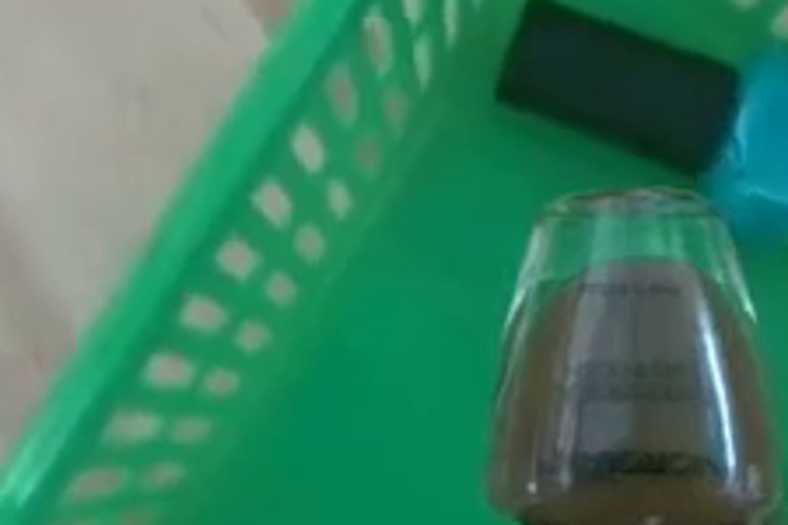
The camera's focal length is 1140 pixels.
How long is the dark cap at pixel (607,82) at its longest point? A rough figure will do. 3 cm
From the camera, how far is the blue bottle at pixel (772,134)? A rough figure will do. 16 cm
